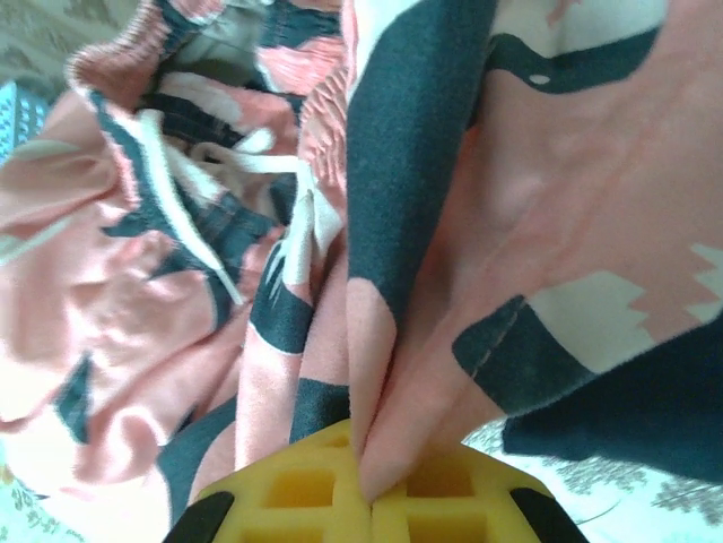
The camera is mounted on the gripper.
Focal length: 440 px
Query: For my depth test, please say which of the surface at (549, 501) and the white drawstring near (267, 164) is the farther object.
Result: the white drawstring near (267, 164)
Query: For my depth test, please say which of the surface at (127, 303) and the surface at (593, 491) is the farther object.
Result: the surface at (593, 491)
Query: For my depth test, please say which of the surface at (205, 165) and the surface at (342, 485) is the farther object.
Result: the surface at (205, 165)
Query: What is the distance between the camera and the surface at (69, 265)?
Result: about 14.7 cm
